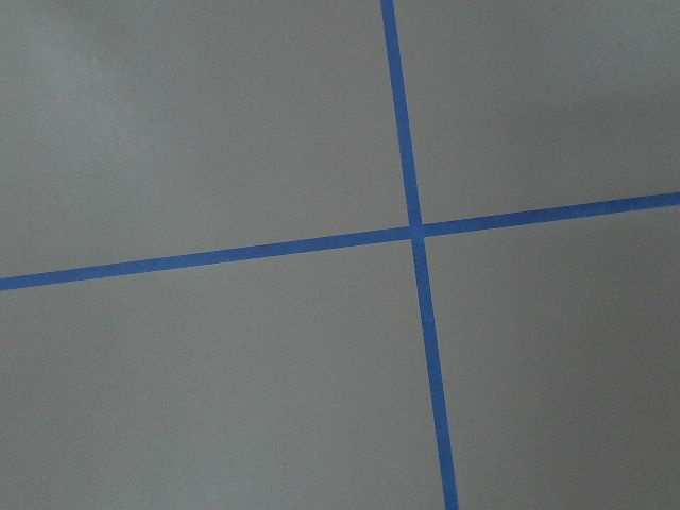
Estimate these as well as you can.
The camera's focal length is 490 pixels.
What's the camera depth reading for the point at (494, 158)?
=> about 0.378 meters
The point at (299, 132) closer than 0.3 meters to the lens? True or false?
=> false
Guess how far the point at (526, 65) is from the lens.
=> about 0.379 meters
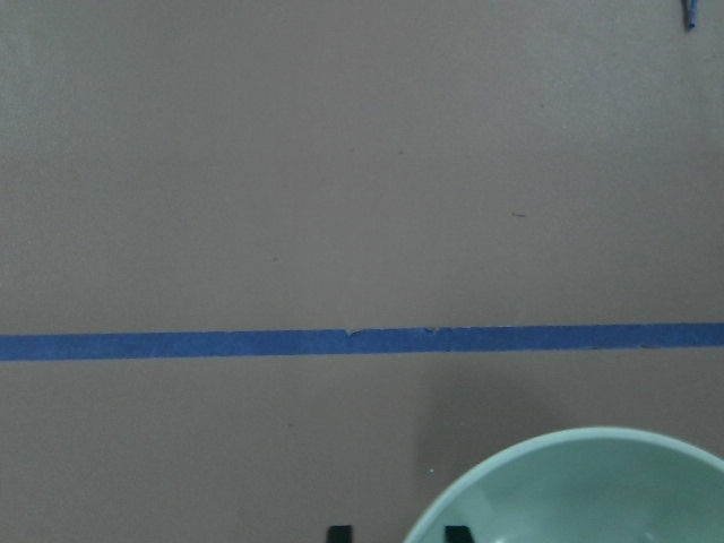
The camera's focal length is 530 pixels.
What's the camera depth reading for the point at (425, 476)?
=> about 0.195 meters
The point at (109, 182) closer than 0.46 meters to the lens? True or false?
=> true
Guess how far the point at (602, 378) is from the lens.
=> about 0.206 meters
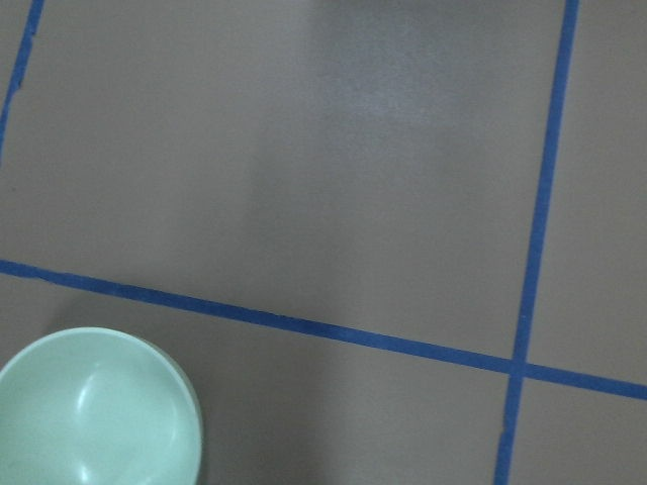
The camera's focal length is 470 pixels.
What's the camera depth reading for the point at (267, 228)?
=> about 0.335 meters
The point at (179, 327) closer than 0.2 meters to the lens? True or false?
=> false
Guess how far the point at (596, 377) is from the lens.
=> about 0.321 meters
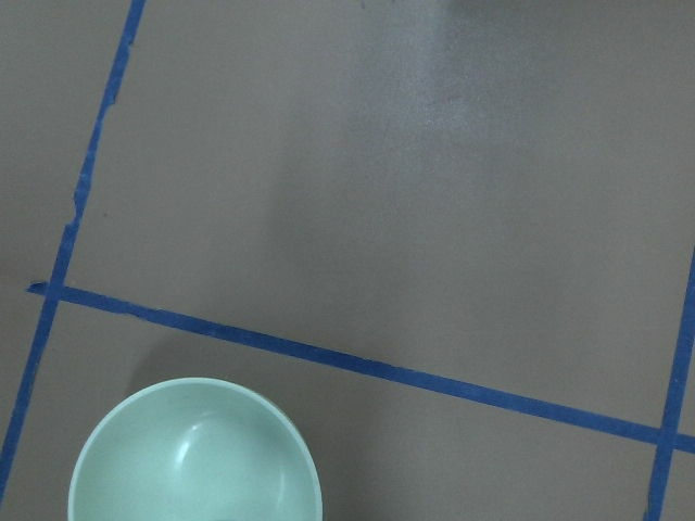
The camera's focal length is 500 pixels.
What's the camera depth reading for the point at (12, 201)?
=> about 0.338 meters
The point at (356, 70) closer than 0.2 meters to the lens? True or false?
=> false
Guess how far the point at (604, 394) is from the lens.
=> about 0.307 meters
